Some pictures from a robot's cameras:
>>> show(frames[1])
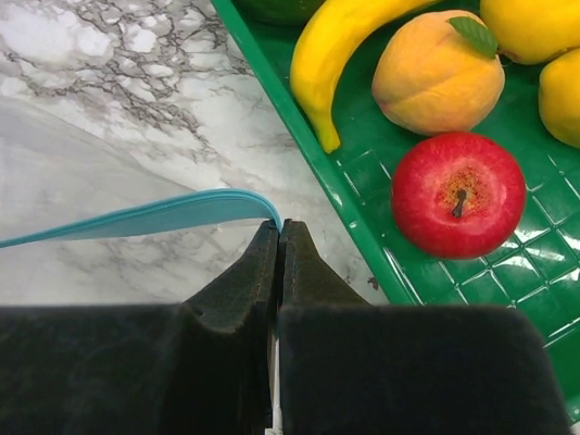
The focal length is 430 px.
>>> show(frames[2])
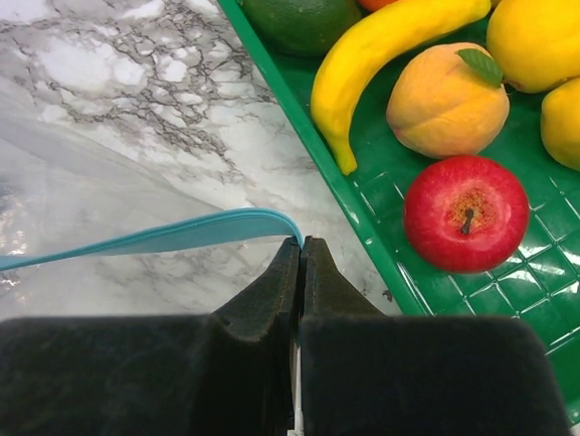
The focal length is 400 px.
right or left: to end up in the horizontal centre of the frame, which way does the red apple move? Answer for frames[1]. Left
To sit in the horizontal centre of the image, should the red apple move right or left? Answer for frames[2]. Left
